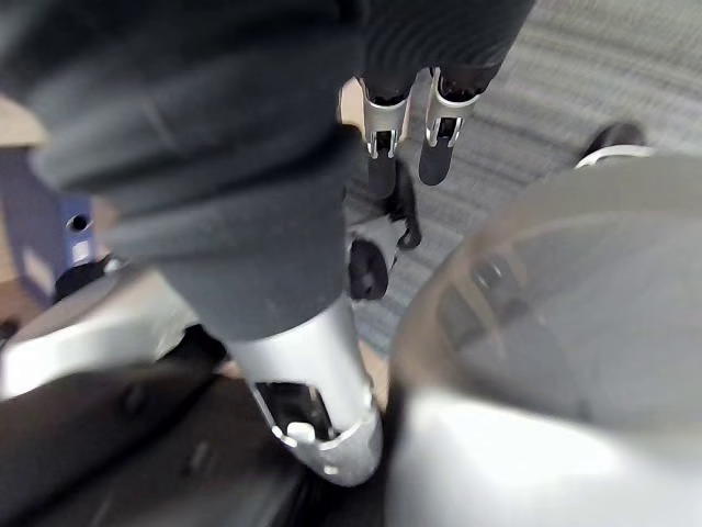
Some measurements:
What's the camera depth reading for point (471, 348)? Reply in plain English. The distance from the camera to point (471, 348) comes out to 7.4cm.
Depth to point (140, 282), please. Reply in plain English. The distance between the lens and point (140, 282) is 12.6cm.
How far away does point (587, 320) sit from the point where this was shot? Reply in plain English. The camera is separated from point (587, 320) by 7.1cm.
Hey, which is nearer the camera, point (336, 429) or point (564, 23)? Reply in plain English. Point (336, 429) and point (564, 23) differ in depth, and the closer of them is point (336, 429).
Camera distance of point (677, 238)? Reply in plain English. Relative to the camera, point (677, 238) sits at a depth of 7.9cm.
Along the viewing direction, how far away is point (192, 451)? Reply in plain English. In camera coordinates, point (192, 451) has a depth of 8.6cm.
